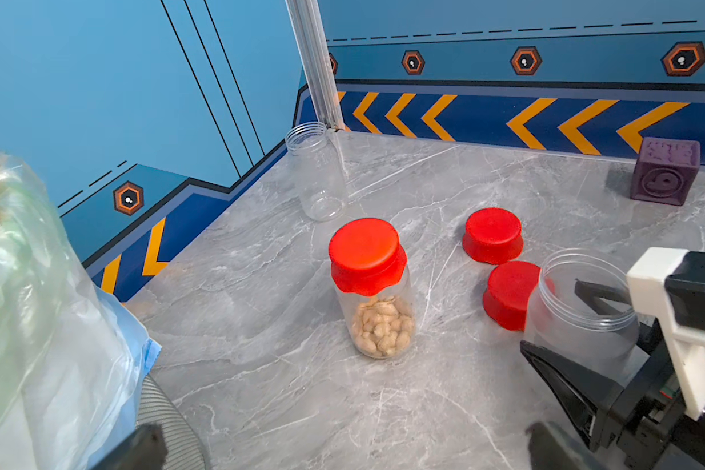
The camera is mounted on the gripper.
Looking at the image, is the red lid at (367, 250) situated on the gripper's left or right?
right
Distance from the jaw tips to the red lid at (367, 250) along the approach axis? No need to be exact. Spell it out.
twenty-three centimetres
